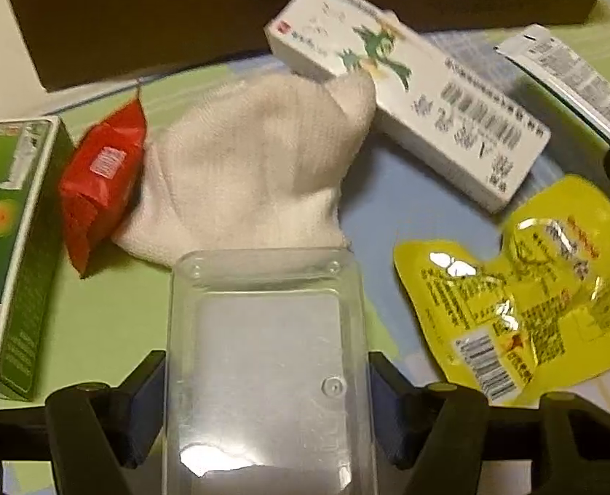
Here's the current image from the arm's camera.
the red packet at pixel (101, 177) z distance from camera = 0.181 meters
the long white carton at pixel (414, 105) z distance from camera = 0.212 meters
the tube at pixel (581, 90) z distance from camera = 0.206 meters
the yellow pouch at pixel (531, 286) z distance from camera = 0.196 meters
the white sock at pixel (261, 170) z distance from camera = 0.188 meters
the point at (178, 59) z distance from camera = 0.256 meters
